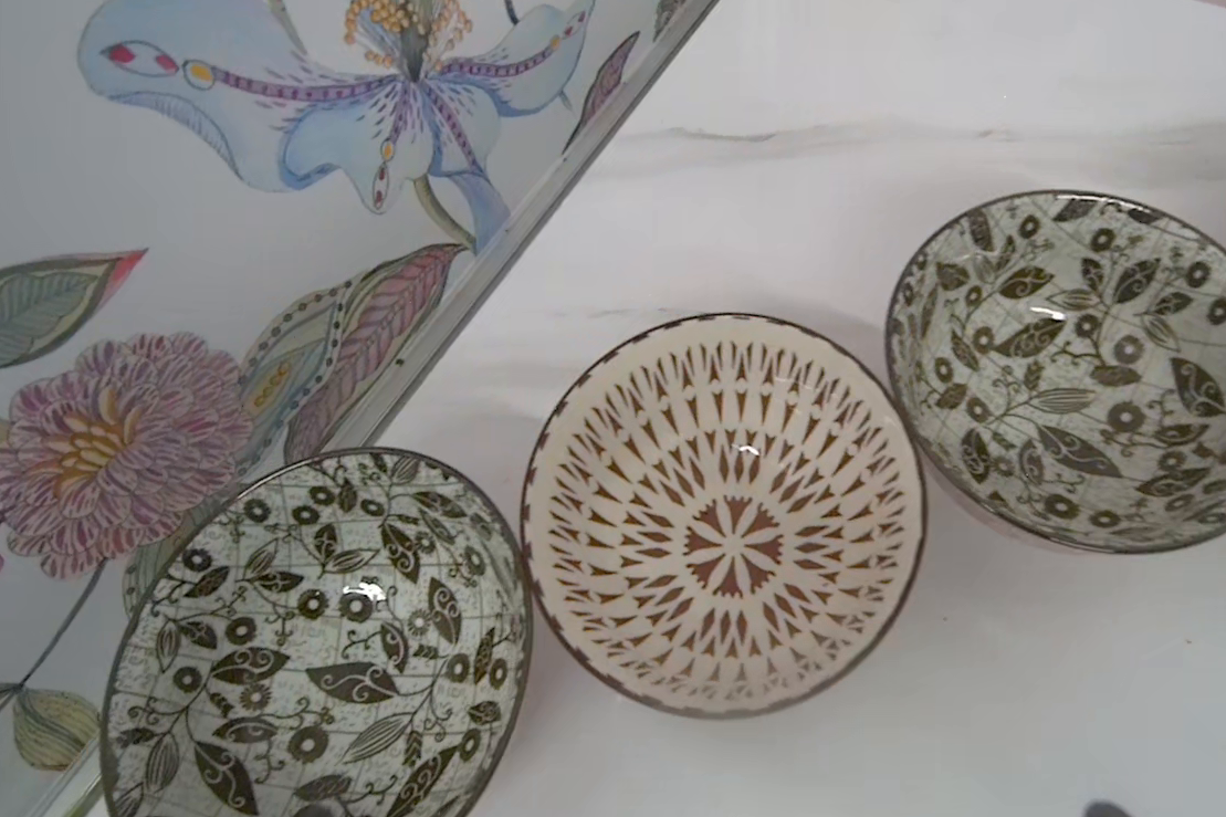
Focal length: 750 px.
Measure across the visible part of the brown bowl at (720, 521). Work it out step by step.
Real span ~ 11.4 cm
Edge pixels: (520, 515), (924, 515)
Span in pixels = 924 - 520 = 404 px
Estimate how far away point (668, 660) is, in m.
0.22
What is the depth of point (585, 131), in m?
0.43
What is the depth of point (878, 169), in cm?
32.9
